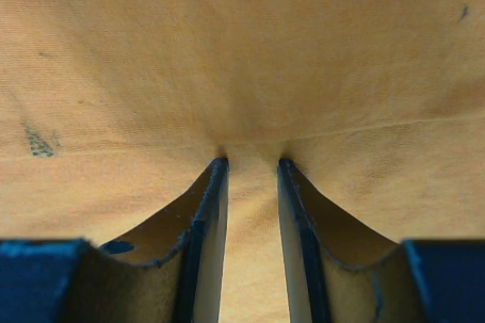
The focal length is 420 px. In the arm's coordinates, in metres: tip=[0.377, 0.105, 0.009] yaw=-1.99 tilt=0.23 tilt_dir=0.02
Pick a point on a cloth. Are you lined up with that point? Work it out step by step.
Cloth: at (374, 19)
Going straight down, the gripper lands at: (251, 169)
Offset right in the image ~ 0.033 m
Offset up in the image ~ 0.059 m
Image right, in the arm's axes = (cos(yaw), sin(yaw)) = (cos(-1.99), sin(-1.99)) = (-0.407, -0.913)
Image up, in the arm's axes = (-sin(yaw), cos(yaw)) = (0.913, -0.407)
Move = offset right * image right + offset up * image up = 0.033 * (-0.407, -0.913) + 0.059 * (0.913, -0.407) = (0.040, -0.054) m
Target = tip + move = (0.377, 0.105) + (0.040, -0.054) = (0.417, 0.051) m
Length of the move = sqrt(0.040**2 + (-0.054)**2) = 0.067 m
Lined up (within 0.02 m)? 0.067 >= 0.02, so no
